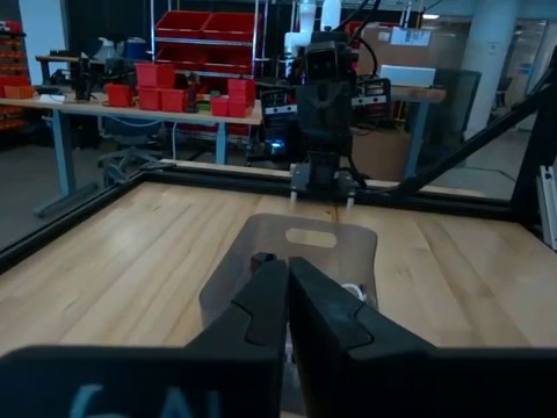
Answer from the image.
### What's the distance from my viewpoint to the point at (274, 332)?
Approx. 6 centimetres.

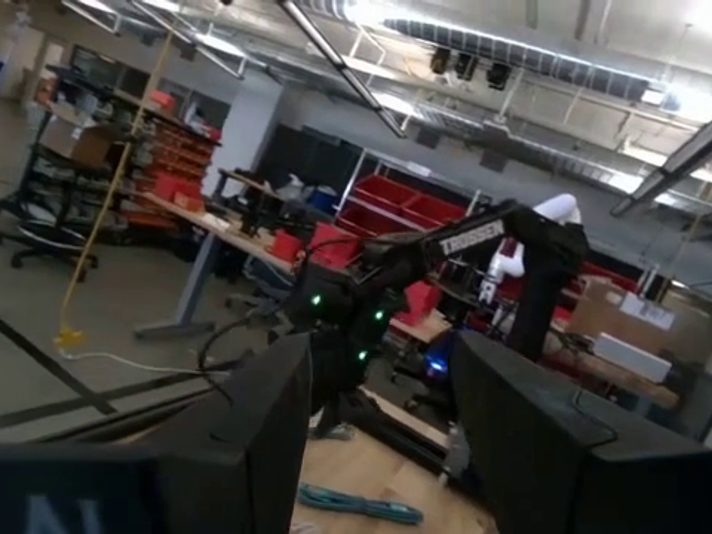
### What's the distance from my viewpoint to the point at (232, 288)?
Approx. 470 centimetres.

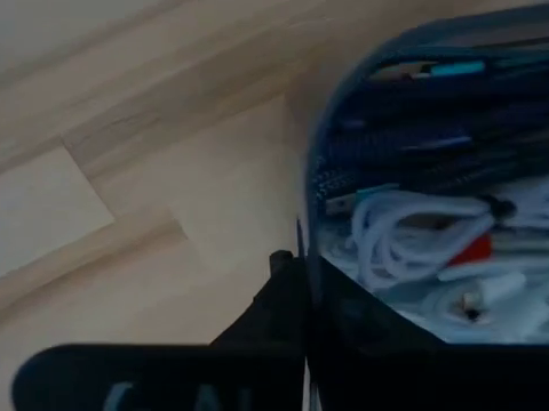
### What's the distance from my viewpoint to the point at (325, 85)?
Approx. 17 centimetres.

